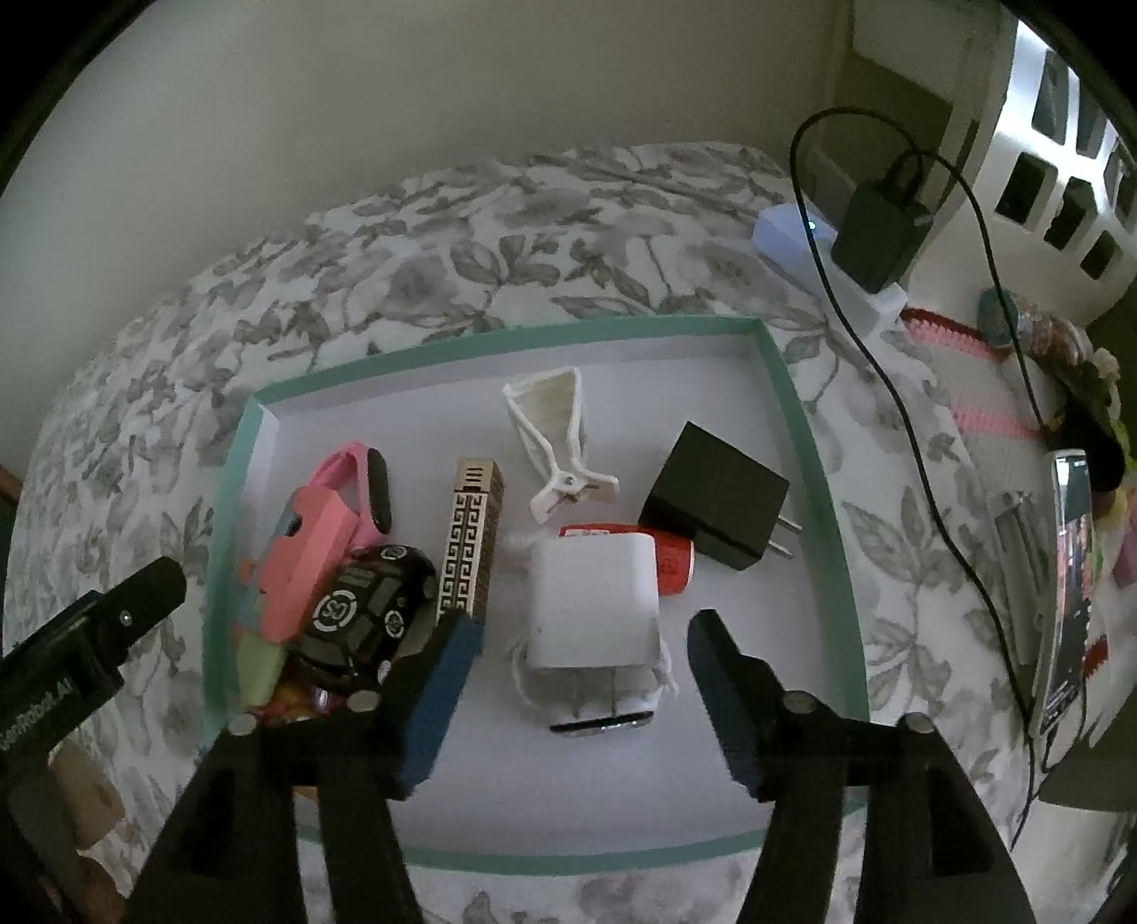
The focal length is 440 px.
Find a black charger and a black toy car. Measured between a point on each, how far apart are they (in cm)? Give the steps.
Black charger: pixel (718, 495), depth ≈ 16.3 cm
Black toy car: pixel (363, 612), depth ≈ 13.7 cm
Gap in the image plane ≈ 13.6 cm
Depth gap = 16.3 − 13.7 = 2.6 cm
Distance = √(gap in the image plane² + depth gap²) = √(13.6² + 2.6²) = 13.8 cm
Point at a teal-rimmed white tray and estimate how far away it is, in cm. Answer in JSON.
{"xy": [812, 465], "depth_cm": 17.1}
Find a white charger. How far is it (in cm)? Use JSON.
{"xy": [594, 605], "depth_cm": 13.3}
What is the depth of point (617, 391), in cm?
21.4
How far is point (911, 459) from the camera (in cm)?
19.4
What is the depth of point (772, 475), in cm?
16.5
